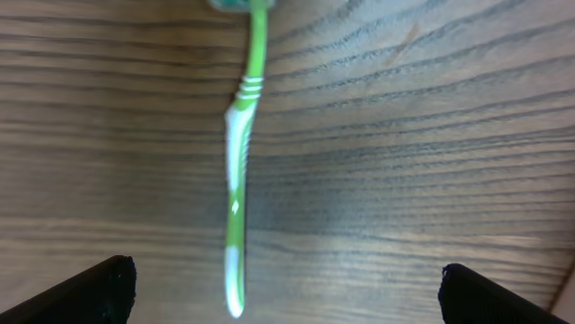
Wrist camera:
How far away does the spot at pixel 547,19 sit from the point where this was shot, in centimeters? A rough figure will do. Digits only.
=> 13
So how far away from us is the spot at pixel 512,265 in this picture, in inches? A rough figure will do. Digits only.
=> 7
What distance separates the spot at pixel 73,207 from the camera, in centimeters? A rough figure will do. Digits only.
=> 17
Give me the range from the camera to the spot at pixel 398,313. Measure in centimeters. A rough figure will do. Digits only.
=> 19
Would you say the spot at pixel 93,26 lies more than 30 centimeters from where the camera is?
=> No.
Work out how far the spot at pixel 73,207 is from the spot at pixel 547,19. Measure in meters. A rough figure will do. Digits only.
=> 0.23
